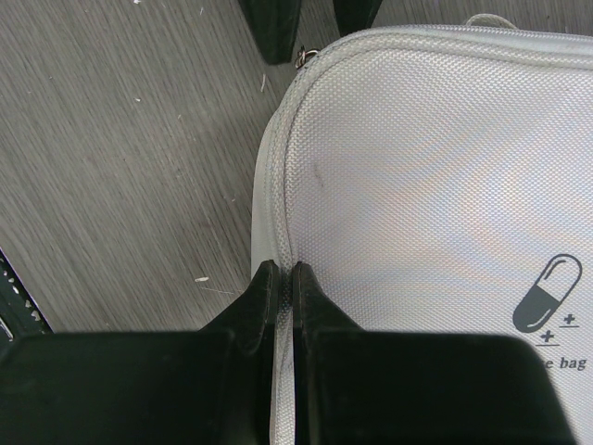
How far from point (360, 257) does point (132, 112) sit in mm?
148

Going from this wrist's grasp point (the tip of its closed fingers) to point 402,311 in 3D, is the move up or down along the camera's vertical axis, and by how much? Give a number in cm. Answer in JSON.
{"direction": "down", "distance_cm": 1.9}

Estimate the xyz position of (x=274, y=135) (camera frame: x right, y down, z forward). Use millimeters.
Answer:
(-6, -31, 126)

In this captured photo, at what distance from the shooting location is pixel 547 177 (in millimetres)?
151

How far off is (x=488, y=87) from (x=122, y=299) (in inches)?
8.74

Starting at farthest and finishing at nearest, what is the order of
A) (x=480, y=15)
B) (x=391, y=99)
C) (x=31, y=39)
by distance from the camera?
1. (x=480, y=15)
2. (x=31, y=39)
3. (x=391, y=99)

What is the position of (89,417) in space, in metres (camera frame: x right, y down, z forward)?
(-0.017, 0.016, 0.030)

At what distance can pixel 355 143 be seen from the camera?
134mm

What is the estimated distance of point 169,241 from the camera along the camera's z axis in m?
0.221

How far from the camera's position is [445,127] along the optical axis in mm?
139

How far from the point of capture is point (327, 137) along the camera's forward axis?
0.426 ft

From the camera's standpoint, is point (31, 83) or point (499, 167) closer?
point (499, 167)

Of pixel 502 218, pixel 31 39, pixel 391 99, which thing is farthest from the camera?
pixel 31 39

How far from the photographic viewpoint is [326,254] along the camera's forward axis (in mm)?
147

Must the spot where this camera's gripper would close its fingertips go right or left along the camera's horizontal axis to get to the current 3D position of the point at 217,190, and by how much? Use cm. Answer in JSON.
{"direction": "left", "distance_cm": 4.2}

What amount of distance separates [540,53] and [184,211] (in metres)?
0.186

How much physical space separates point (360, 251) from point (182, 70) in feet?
0.462

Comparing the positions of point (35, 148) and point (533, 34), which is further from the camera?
point (35, 148)

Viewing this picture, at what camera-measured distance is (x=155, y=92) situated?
0.201m

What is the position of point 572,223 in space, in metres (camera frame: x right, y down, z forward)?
(0.122, -0.001, 0.156)

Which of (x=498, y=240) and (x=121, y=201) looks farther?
(x=121, y=201)

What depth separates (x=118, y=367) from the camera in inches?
1.29

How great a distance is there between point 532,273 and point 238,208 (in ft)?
0.511

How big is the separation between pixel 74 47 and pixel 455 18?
0.712ft

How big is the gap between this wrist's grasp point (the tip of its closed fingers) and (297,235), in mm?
19

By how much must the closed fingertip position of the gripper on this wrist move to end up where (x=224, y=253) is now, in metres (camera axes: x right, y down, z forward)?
(-0.040, -0.001, 0.079)

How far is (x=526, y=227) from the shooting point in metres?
0.155
